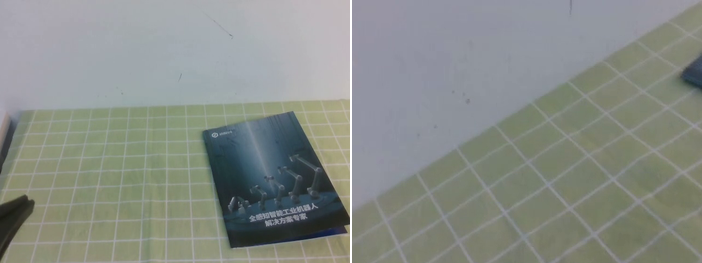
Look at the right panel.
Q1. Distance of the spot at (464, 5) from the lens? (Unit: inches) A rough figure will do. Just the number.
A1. 22

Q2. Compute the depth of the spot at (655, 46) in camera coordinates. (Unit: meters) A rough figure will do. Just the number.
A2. 0.70

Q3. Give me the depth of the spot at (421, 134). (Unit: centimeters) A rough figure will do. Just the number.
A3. 62

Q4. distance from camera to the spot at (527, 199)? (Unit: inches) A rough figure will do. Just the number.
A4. 22

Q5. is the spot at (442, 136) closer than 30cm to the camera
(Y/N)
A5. N

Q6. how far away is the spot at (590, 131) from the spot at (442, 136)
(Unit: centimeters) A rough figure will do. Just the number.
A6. 16

